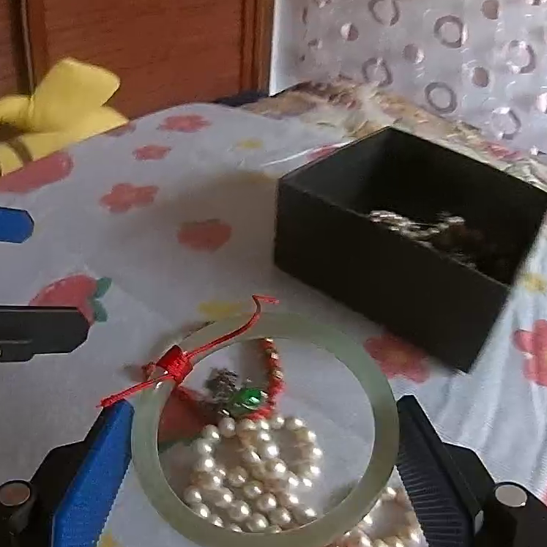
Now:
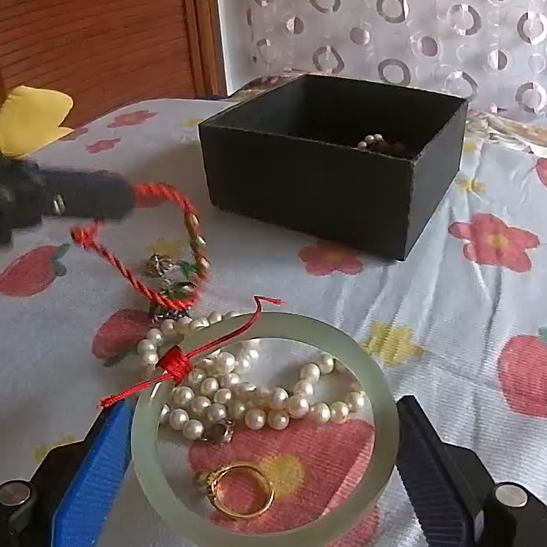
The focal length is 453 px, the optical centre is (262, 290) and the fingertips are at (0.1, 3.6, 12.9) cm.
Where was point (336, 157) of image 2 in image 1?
[424, 259]
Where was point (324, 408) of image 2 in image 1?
[381, 545]
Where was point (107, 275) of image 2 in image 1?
[153, 333]
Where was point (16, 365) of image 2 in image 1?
[47, 427]
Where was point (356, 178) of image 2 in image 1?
[442, 287]
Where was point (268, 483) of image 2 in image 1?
out of view
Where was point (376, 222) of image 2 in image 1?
[451, 332]
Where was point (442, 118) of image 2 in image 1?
[531, 223]
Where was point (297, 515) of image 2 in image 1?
out of view
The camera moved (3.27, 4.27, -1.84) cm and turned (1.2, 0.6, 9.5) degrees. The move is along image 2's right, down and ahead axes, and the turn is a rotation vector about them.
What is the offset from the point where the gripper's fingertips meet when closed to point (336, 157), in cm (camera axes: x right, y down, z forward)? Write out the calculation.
Same point in image 1: (424, 259)
Lens distortion: small
Without the rotation = (424, 259) rotated by (-1.2, -0.6, -9.5) degrees = (412, 243)
Shift in y = 243 - 157 = 86 px
Pixels from centre = 243 - 290 = -47 px
Depth = (focal length * move down - pixels from centre * move ahead) / shift = (453 * 4.27 - (-47) * (-1.84)) / 86 = (1934.31 - 86.48) / 86 = 1847.83 / 86 = 21.5 cm
Right of the camera: about 3.6 cm
Down from the camera: about -6.6 cm
Offset = (right, down, depth) - fingertips = (3.6, -6.6, 21.5) - (0.1, 3.6, 12.9) = (3.5, -10.2, 8.6) cm
If I closed now, would that point be between the fingertips? no
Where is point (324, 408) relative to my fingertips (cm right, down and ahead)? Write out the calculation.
Same point in image 1: (381, 545)
Lens distortion: too large to triangulate
Depth by eye: about 15.0 cm
Right of the camera: about 2.1 cm
Down from the camera: about 4.1 cm
Offset = (right, down, depth) - fingertips = (2.1, 4.1, 15.0) - (0.1, 3.6, 12.9) = (2.0, 0.5, 2.1) cm
If I closed now, would that point be between the fingertips? no
